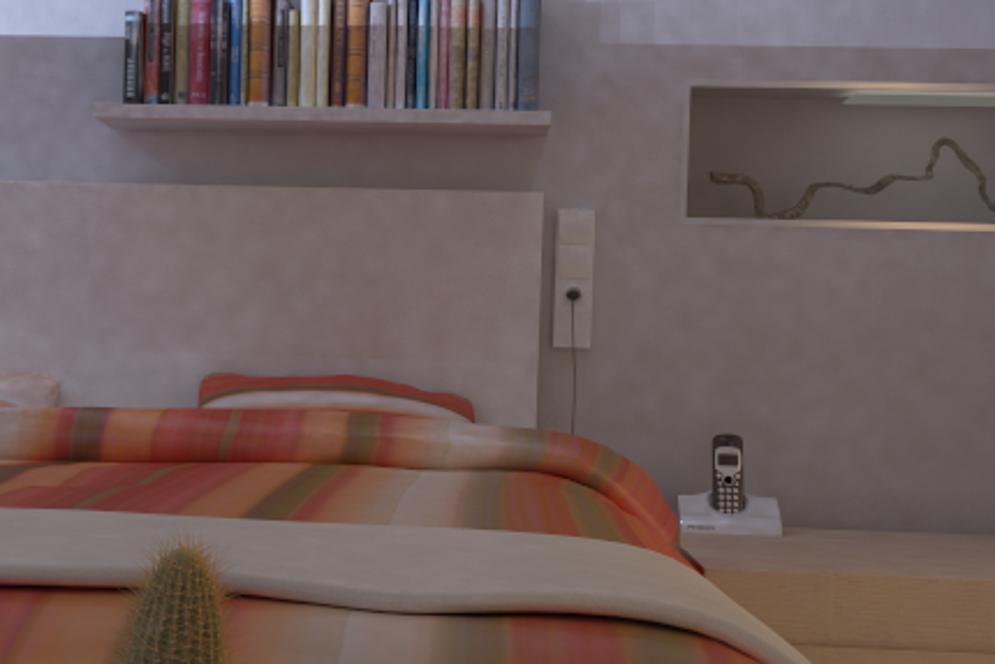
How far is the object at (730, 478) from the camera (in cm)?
405.2
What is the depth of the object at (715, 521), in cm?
403.5
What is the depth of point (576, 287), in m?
4.247
